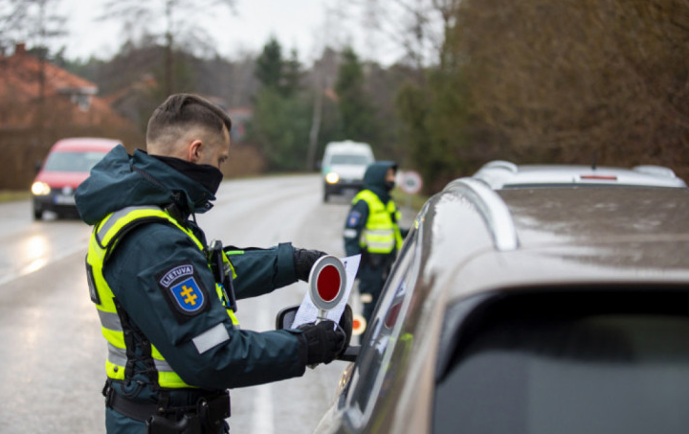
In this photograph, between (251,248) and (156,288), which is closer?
(156,288)

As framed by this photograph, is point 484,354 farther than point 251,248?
No

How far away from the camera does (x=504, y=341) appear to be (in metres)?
1.58

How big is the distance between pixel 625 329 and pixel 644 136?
31.8ft

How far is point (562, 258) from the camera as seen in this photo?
1567 millimetres

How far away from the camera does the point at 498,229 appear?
5.63ft

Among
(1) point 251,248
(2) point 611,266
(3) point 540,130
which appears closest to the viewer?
(2) point 611,266

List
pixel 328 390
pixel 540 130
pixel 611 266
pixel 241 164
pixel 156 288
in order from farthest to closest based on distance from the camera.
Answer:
pixel 241 164
pixel 540 130
pixel 328 390
pixel 156 288
pixel 611 266

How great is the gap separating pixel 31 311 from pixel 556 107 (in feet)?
27.2

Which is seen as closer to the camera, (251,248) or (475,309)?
(475,309)

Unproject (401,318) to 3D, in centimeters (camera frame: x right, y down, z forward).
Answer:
(13, 22, 183)

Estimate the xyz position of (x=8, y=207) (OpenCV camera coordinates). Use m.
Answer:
(-9.59, -0.27, 23.41)

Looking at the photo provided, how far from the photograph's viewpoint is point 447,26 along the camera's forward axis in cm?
2467

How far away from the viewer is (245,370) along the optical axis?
2299 mm

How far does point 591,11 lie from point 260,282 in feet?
28.2

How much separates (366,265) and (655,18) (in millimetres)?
4261

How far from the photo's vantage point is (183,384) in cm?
243

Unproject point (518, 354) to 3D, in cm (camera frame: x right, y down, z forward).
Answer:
(33, 26, 158)

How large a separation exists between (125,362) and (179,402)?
0.21m

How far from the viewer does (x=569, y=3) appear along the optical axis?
452 inches

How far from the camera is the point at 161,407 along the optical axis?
94.7 inches

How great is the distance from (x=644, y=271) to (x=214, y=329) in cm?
119

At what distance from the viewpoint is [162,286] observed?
87.6 inches
